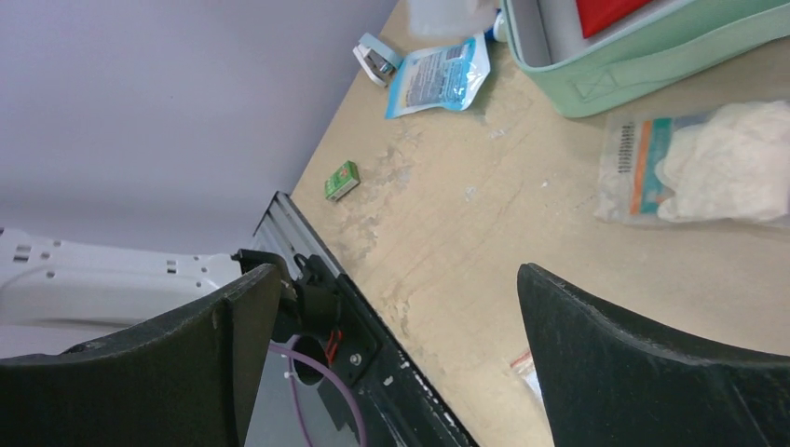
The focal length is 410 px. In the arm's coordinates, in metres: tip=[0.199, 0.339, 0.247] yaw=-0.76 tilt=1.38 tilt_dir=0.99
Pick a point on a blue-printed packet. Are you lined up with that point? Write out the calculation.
Blue-printed packet: at (442, 72)
Where the gripper would land if lowered vertically: (612, 339)
Error right in the image ≈ -0.121 m
Error up in the image ≈ 0.326 m
Image right, in the arm's axes = (cos(yaw), sin(yaw)) = (cos(-0.76), sin(-0.76)) = (0.725, -0.689)
Image up, in the arm's axes = (-sin(yaw), cos(yaw)) = (0.689, 0.725)
Move = error right × image right + error up × image up = -0.121 × (0.725, -0.689) + 0.326 × (0.689, 0.725) = (0.137, 0.320) m
New position = tip + move = (0.199, 0.339) + (0.137, 0.320) = (0.336, 0.659) m
Distance to move = √(0.137² + 0.320²) = 0.348 m
Lined up (within 0.02 m)? 0.348 ≥ 0.02, so no
